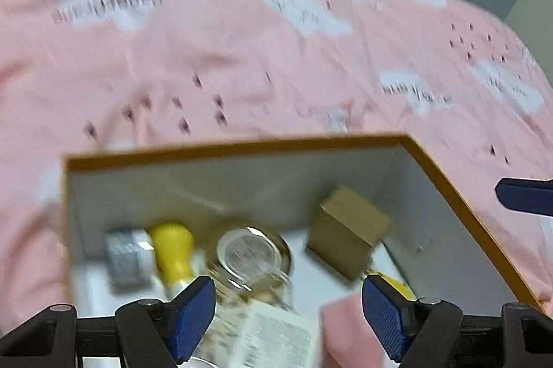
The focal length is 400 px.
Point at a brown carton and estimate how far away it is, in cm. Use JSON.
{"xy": [349, 233], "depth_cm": 34.0}
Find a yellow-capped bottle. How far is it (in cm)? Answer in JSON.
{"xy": [174, 250], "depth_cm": 31.0}
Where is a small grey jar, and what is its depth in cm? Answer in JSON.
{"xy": [125, 254], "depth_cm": 28.5}
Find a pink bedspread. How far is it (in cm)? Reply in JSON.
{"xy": [178, 44], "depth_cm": 48.6}
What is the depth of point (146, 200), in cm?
29.3
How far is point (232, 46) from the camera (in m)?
0.518
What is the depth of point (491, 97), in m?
0.782
